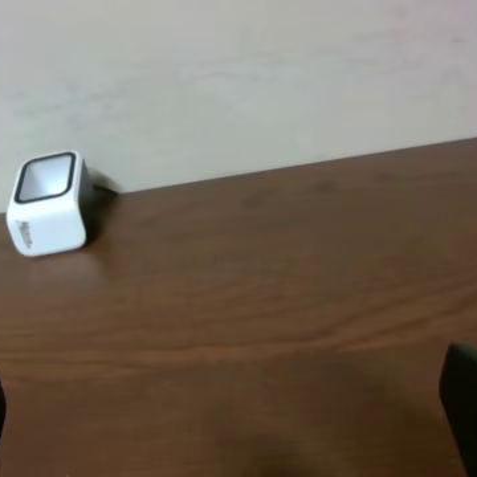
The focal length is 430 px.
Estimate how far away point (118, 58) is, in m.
0.53
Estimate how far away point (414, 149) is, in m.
0.58
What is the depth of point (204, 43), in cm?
51.7
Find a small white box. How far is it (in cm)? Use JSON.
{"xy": [51, 204], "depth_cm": 47.6}
